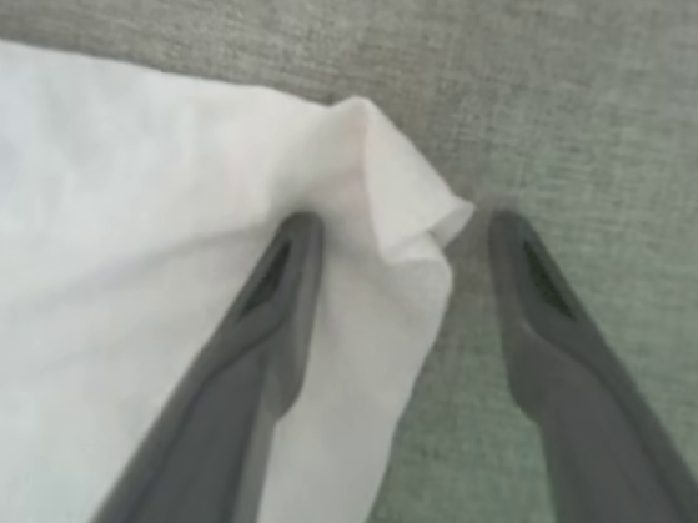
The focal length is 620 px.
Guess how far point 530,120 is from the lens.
That's 97 mm.
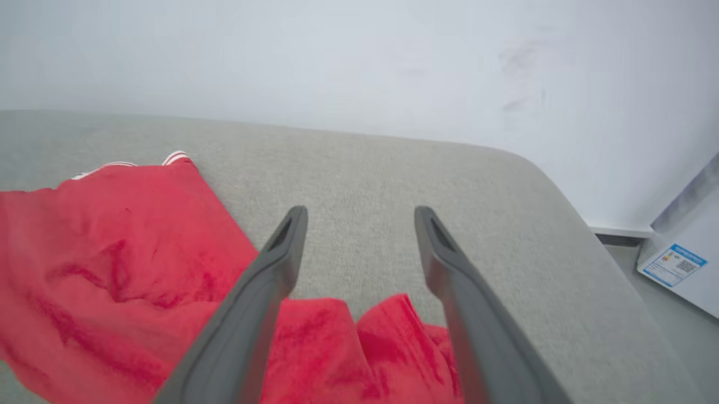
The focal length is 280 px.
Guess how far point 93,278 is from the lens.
That's 181 mm.
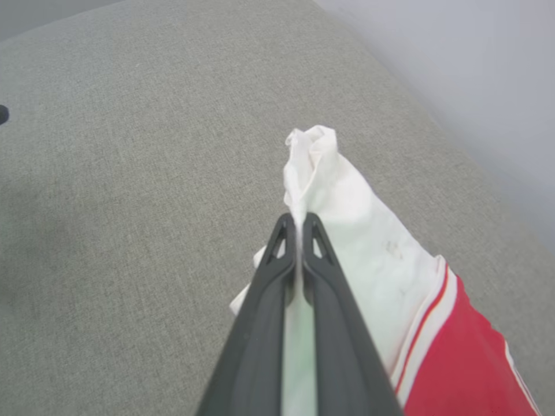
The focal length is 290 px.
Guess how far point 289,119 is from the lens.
That's 294 mm.
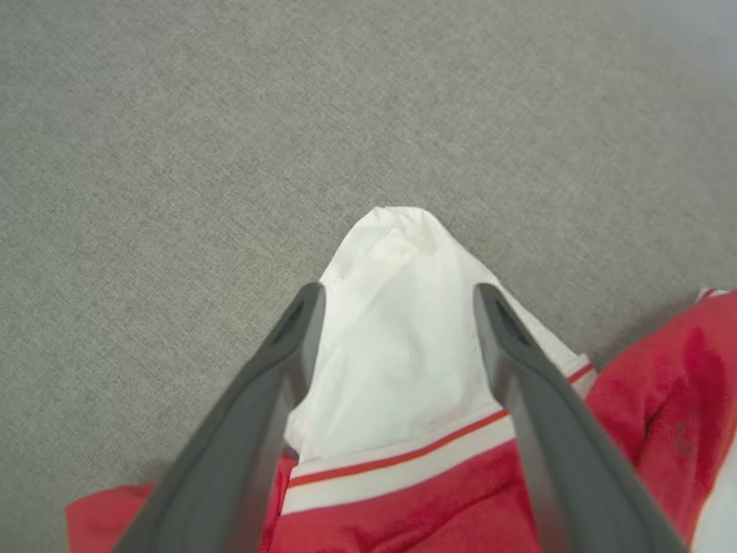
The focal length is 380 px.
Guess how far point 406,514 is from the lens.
That's 157 mm.
